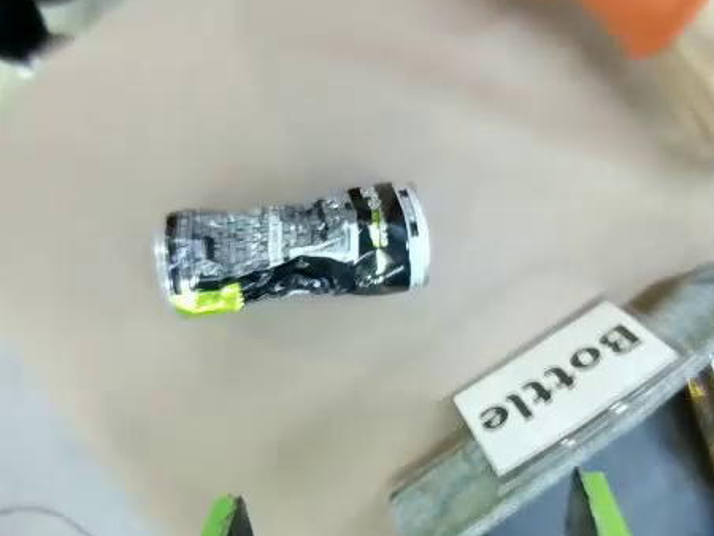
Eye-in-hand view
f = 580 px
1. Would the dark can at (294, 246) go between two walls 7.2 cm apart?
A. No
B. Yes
B.
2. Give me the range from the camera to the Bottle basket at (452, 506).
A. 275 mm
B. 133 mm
A.
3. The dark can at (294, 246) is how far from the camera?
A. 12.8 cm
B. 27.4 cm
B.
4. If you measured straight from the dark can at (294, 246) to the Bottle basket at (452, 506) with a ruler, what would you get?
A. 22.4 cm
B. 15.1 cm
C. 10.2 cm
B.
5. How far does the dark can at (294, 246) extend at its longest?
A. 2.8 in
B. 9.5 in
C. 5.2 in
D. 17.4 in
C.
